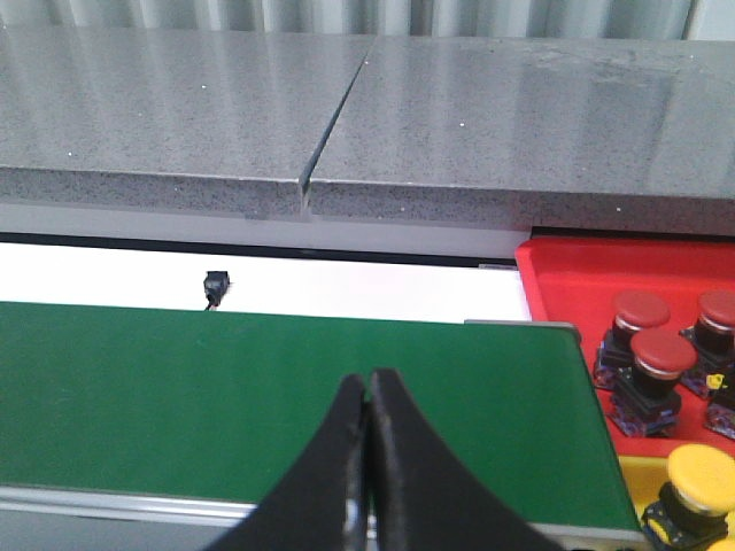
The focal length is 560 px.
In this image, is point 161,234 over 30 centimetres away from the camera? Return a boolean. True
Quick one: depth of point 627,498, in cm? ~28.1 centimetres
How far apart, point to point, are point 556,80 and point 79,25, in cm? ~86.2 centimetres
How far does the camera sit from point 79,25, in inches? ~41.4 inches
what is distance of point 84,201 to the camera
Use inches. ~22.3 inches
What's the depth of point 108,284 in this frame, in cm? ~54.8 centimetres
